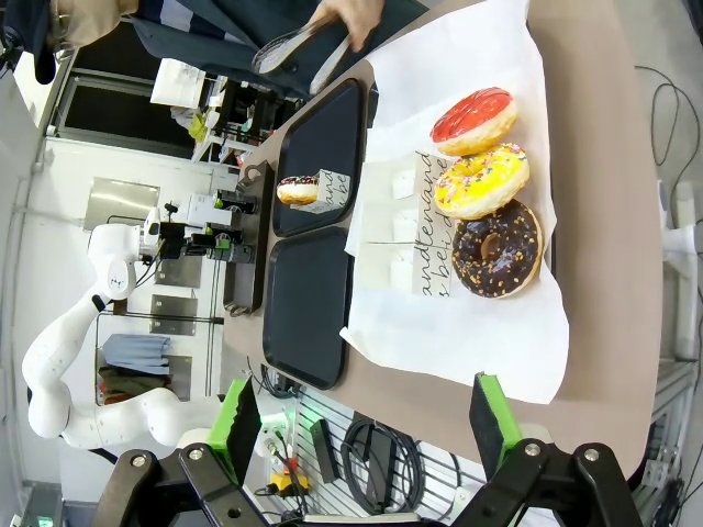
Of the surface at (297,253) and the surface at (79,471), which one is farther from the camera? Use a full sentence. Answer: Between the surface at (79,471) and the surface at (297,253), the one lying at greater depth is the surface at (79,471).
Of the surface at (102,197) and the surface at (581,439), which one is farther from the camera? Use a full sentence. Answer: Between the surface at (581,439) and the surface at (102,197), the one lying at greater depth is the surface at (102,197).
Of the surface at (135,310) and the surface at (528,78), which one is farther from the camera? Use a full sentence. Answer: Between the surface at (528,78) and the surface at (135,310), the one lying at greater depth is the surface at (135,310).
The surface at (522,288) — depth? In centimetres, please. Use a full sentence. Answer: The surface at (522,288) sits 30.9 centimetres from the camera.
The surface at (522,288) is how far from the surface at (102,197)? In centimetres, please. Use a full sentence. Answer: The Euclidean distance from the surface at (102,197) to the surface at (522,288) measures 370.3 centimetres.
